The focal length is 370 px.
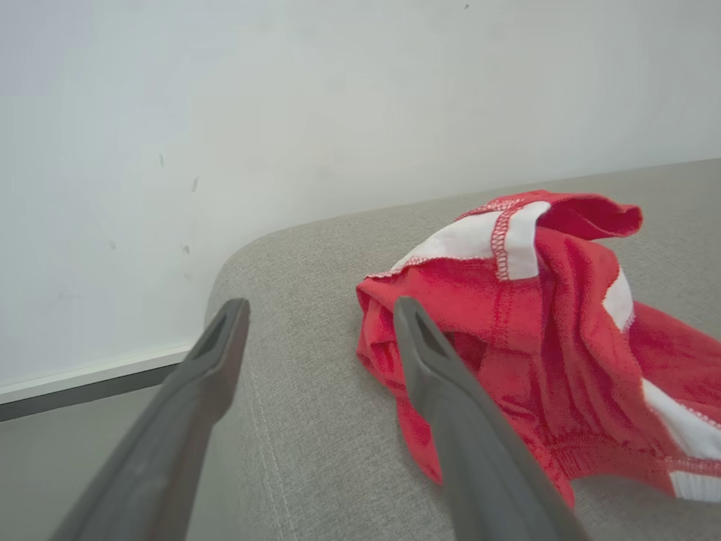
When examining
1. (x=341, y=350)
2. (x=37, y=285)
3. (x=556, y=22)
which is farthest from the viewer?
(x=556, y=22)

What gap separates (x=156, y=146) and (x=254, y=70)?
148 mm

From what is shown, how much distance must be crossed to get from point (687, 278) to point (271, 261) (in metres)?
0.34

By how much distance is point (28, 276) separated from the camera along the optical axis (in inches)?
17.07

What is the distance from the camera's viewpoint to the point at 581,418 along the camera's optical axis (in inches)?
5.78

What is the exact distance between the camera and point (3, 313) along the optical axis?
44.2cm

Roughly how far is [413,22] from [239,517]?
21.45 inches

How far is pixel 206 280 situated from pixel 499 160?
19.92 inches

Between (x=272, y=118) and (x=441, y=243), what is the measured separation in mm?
365

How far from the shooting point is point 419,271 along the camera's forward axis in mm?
183

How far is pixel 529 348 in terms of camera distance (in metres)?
0.15

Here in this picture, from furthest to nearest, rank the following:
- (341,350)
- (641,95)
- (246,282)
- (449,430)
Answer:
(641,95), (246,282), (341,350), (449,430)

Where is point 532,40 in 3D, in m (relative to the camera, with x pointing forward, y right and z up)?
(0.534, 0.239, 0.321)

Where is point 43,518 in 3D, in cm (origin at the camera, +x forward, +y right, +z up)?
(40.8, -42.2, -32.8)

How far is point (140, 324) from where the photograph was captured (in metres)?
0.53

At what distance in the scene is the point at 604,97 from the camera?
2.069 feet

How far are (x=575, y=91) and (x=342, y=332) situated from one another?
0.60 meters

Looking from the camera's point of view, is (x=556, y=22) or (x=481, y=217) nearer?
(x=481, y=217)

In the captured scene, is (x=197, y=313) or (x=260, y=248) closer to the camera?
(x=260, y=248)

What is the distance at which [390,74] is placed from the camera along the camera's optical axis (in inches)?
19.22

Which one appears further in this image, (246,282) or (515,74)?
(515,74)

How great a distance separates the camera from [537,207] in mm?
150

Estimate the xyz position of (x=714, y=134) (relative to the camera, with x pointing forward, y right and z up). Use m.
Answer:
(0.786, 0.741, 0.284)
